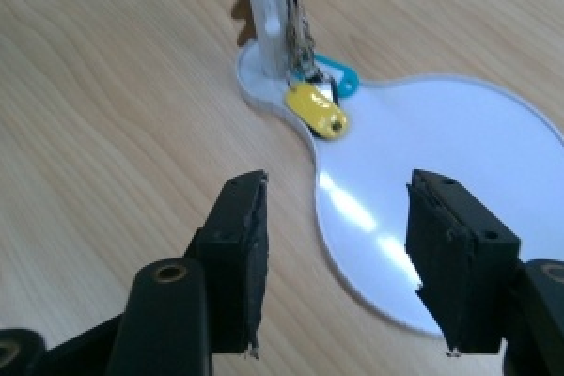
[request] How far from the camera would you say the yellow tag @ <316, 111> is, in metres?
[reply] Approximately 0.266 m.
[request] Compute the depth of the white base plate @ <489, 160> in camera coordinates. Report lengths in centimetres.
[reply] Approximately 26.1 cm.
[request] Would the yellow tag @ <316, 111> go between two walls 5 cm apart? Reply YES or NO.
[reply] YES.
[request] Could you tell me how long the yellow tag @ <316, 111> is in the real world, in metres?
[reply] Approximately 0.048 m.
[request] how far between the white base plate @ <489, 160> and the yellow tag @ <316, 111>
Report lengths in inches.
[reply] Approximately 4.5 in.
